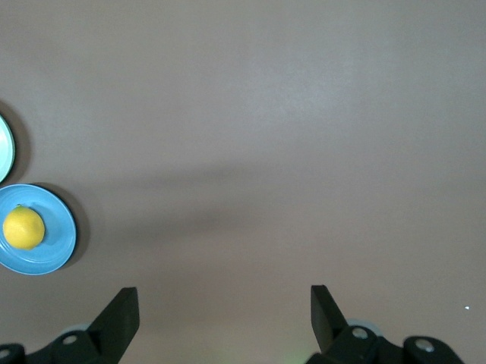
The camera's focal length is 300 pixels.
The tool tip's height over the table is 431 millimeters.
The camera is 581 millimeters above the table.
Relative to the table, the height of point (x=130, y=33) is 0 millimeters.
